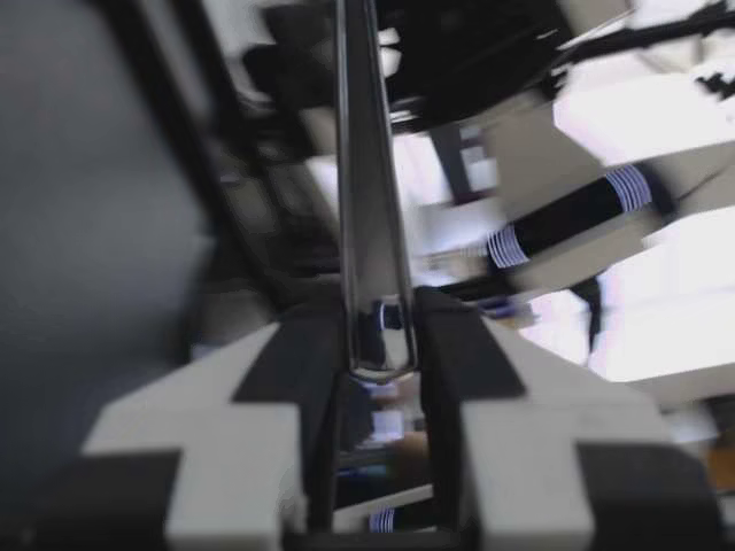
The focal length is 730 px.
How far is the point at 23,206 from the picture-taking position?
1.468 feet

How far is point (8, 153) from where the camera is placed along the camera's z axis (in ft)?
1.450

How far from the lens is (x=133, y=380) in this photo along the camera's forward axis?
53.8 centimetres

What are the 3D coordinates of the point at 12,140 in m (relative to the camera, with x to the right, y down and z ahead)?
(-0.232, -0.080, 0.448)

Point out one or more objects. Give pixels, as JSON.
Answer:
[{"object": "fork", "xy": [369, 172]}]

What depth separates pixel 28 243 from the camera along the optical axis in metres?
0.444

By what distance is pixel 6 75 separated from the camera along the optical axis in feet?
1.488

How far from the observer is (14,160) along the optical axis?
44.6 cm

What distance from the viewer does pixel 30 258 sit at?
444 millimetres

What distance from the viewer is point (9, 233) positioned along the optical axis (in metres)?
0.429
